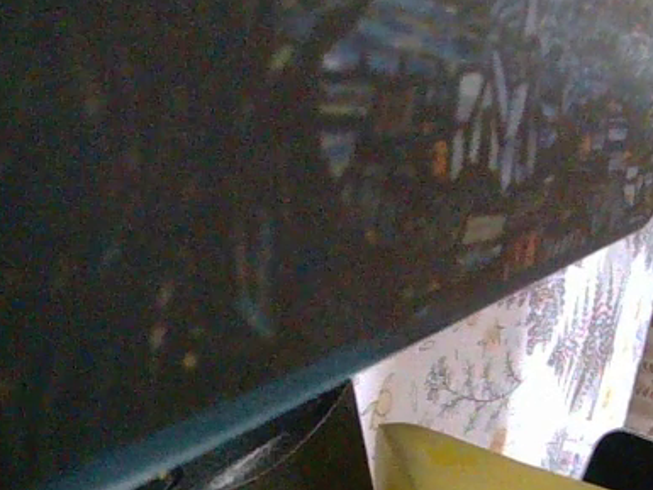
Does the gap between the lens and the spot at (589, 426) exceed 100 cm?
no
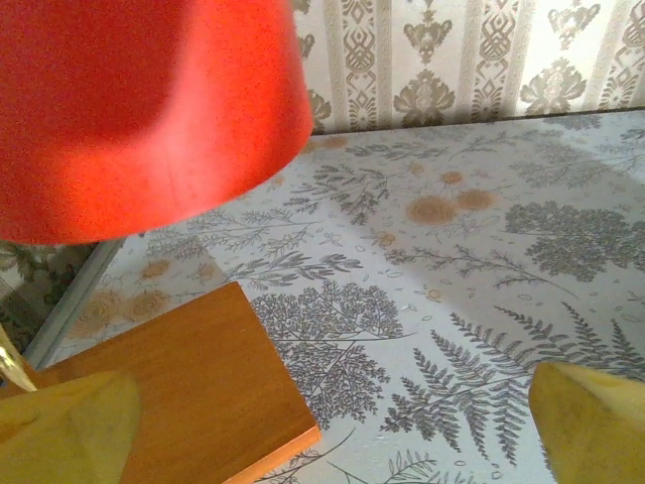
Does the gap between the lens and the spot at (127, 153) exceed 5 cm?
yes
